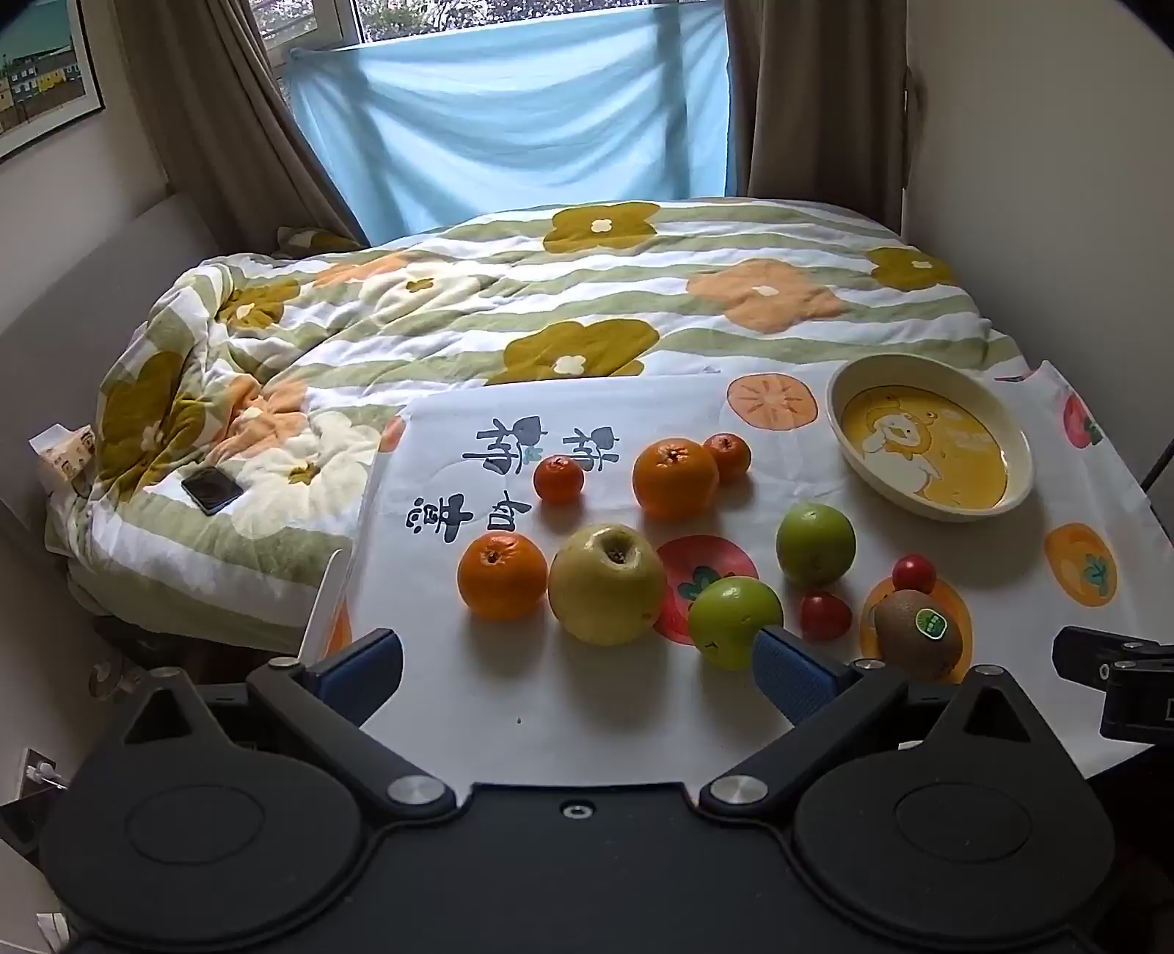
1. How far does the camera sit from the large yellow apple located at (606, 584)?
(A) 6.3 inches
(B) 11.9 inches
B
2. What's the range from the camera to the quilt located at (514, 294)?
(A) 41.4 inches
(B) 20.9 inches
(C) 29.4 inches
A
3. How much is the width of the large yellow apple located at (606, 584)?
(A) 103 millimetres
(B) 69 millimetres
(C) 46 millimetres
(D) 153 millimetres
B
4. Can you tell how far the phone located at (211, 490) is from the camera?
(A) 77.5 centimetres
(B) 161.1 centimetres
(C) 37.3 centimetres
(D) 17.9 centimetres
A
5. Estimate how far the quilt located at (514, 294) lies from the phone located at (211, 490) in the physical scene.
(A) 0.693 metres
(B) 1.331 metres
A
